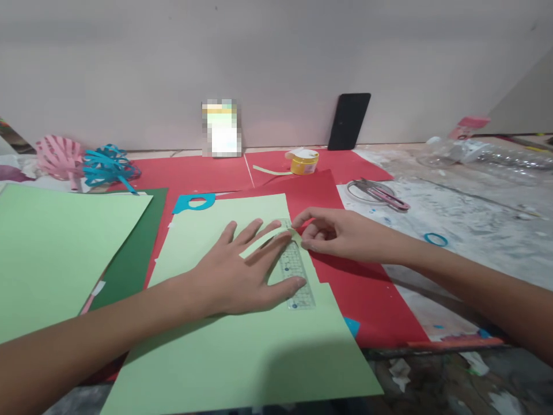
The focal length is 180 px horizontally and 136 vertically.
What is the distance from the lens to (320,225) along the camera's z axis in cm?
26.4

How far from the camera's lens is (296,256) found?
24.9 cm

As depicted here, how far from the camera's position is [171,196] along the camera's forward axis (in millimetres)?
322

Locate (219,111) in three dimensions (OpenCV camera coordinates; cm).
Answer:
(-14.9, -33.2, 45.6)

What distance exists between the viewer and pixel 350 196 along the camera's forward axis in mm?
364

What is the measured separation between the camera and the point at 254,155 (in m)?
0.49

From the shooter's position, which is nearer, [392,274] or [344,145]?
[392,274]

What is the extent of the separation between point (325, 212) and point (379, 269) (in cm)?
11.9

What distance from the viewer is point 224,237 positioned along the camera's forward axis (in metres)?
0.25

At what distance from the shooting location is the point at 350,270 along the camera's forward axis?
0.24 m

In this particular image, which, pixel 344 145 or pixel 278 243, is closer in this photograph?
pixel 278 243

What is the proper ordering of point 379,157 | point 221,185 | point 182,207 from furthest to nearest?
1. point 379,157
2. point 221,185
3. point 182,207

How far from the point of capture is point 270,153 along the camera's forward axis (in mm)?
513

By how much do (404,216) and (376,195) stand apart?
6.5cm

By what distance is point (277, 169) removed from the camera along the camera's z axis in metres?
0.43

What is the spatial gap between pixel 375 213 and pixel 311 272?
185 millimetres

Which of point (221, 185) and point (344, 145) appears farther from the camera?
point (344, 145)

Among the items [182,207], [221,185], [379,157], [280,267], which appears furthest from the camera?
[379,157]

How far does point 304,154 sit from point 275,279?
31.5cm

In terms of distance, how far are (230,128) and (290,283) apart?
473 mm

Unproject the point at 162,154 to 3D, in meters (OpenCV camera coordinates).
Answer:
(-0.310, -0.192, 0.459)

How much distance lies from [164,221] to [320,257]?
9.59 inches

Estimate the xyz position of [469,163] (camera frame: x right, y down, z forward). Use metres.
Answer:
(0.446, -0.137, 0.488)
